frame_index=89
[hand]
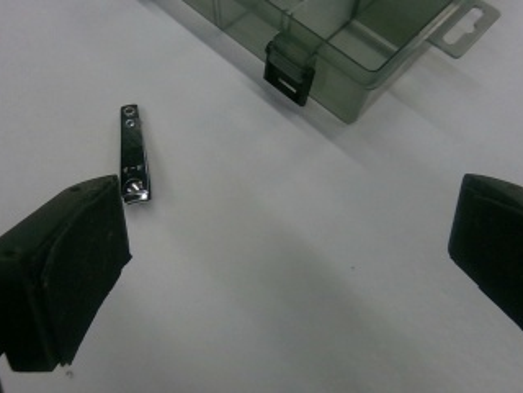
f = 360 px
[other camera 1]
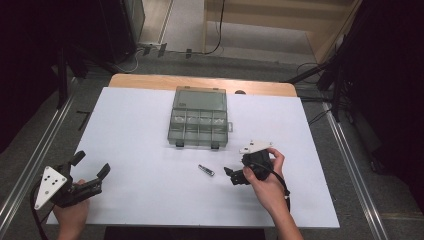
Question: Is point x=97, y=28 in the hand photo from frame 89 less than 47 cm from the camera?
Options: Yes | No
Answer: Yes

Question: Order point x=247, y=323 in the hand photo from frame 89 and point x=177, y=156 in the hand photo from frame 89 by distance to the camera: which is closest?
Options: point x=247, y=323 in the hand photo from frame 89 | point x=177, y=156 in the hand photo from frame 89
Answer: point x=247, y=323 in the hand photo from frame 89

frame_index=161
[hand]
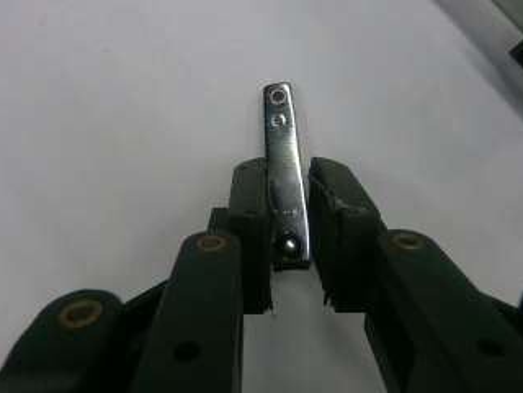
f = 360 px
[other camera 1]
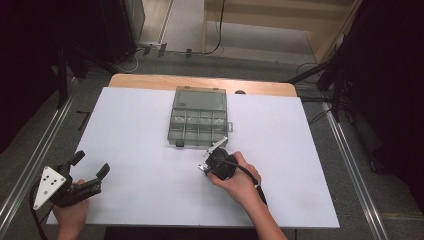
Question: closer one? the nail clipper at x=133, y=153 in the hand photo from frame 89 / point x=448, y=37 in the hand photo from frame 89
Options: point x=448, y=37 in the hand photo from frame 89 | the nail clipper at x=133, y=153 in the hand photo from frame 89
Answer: the nail clipper at x=133, y=153 in the hand photo from frame 89

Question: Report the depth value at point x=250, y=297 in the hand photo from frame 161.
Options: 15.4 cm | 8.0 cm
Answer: 8.0 cm

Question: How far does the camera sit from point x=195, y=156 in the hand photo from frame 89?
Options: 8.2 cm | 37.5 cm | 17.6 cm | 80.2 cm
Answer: 17.6 cm

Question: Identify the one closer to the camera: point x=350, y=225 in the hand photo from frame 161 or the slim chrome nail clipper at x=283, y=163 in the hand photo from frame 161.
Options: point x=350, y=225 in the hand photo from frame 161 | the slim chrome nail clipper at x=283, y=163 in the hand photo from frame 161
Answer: point x=350, y=225 in the hand photo from frame 161

